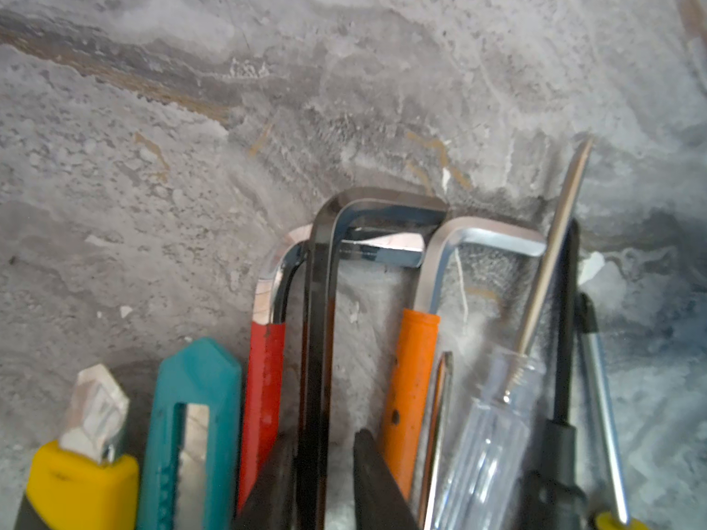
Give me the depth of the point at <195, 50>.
Estimated at 9.5 cm.

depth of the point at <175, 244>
Estimated at 9.2 cm.

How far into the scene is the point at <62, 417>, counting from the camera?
Approximately 8.5 cm.

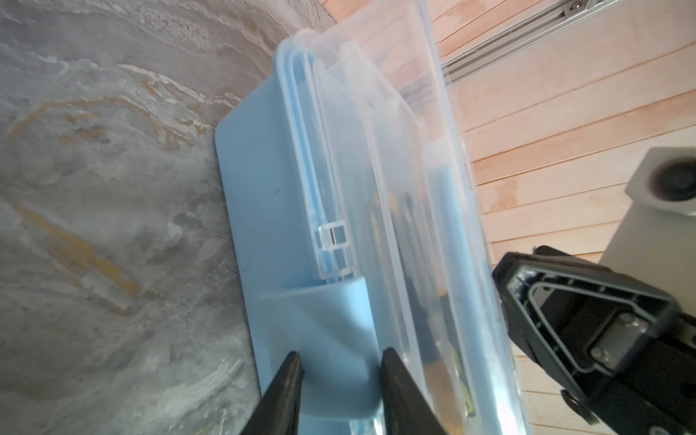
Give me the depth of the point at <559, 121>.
Estimated at 51.7 cm.

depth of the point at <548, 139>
Estimated at 52.8 cm.

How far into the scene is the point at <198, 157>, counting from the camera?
Approximately 14.3 cm.

